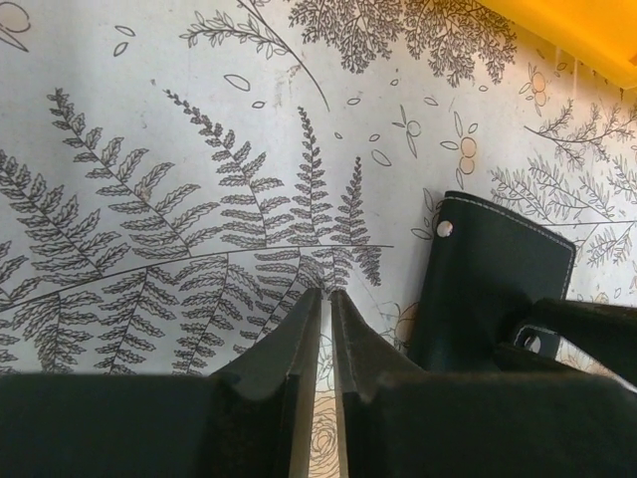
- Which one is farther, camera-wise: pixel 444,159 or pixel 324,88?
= pixel 444,159
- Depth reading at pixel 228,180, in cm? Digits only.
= 13.8
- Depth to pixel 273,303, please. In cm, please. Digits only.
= 14.7
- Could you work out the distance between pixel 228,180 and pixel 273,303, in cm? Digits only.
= 4.3
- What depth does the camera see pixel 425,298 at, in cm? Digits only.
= 17.2
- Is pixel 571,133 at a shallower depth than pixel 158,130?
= No
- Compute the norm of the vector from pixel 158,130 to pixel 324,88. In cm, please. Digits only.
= 6.0
